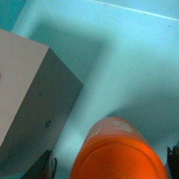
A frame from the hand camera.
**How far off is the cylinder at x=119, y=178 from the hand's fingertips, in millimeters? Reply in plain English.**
Measured at the fingertips, my distance to the cylinder at x=119, y=178 is 16 millimeters.

